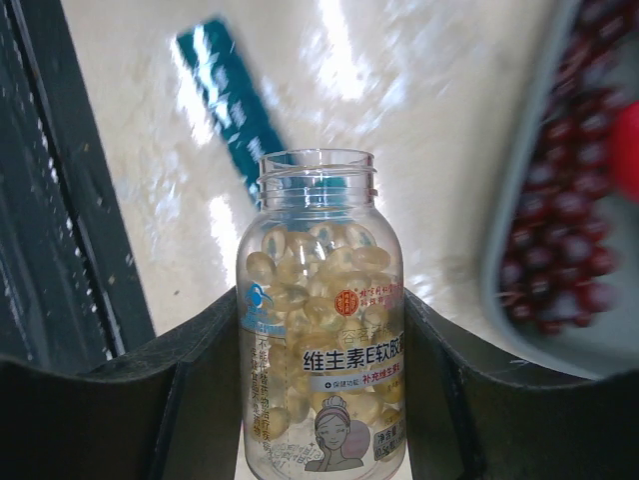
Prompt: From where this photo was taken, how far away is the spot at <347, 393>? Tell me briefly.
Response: The depth is 3.9 inches.

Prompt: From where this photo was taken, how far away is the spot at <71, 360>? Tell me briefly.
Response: The depth is 12.7 inches.

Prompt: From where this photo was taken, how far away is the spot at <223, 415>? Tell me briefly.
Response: The depth is 4.0 inches.

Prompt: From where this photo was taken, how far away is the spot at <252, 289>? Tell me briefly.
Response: The depth is 4.2 inches.

